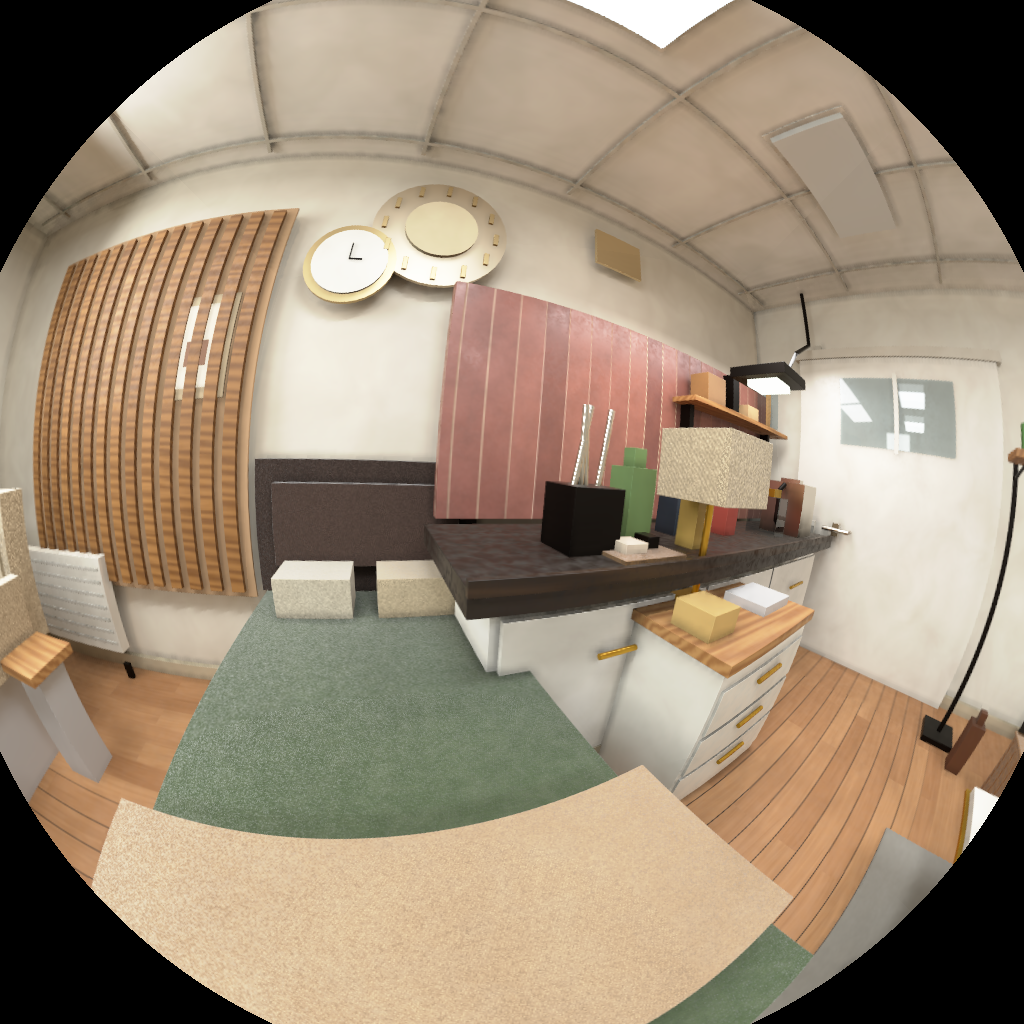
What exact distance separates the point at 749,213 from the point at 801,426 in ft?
5.60

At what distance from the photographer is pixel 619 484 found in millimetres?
1346

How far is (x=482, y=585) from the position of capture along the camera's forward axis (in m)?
0.74

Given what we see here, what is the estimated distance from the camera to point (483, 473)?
4.723 ft

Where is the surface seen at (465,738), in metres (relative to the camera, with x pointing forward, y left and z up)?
(0.652, 0.106, -0.515)

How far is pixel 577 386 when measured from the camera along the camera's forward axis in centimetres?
153.7

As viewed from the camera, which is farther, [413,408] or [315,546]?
[413,408]

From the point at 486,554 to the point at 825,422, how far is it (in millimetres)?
2790

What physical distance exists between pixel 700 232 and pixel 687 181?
1.657 ft

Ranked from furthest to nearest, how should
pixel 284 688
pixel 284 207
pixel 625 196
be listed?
1. pixel 625 196
2. pixel 284 207
3. pixel 284 688

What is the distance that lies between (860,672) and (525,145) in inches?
159.68

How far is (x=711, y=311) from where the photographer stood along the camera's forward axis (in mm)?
2091

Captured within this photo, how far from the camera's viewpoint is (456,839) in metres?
0.32

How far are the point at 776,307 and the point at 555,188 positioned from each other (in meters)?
2.31

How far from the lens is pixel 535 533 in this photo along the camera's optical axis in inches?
53.31

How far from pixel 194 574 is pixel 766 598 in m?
2.45

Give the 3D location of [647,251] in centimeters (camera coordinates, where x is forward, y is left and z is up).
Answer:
(177.9, -95.7, 184.1)

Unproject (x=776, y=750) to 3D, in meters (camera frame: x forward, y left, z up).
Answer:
(1.016, -1.302, -1.174)

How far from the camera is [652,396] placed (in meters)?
1.72

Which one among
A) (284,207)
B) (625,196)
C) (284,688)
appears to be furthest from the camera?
(625,196)

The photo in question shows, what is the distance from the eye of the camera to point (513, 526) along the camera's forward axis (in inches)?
57.56

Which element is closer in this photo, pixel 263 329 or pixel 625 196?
pixel 263 329

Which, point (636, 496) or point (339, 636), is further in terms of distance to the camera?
point (636, 496)
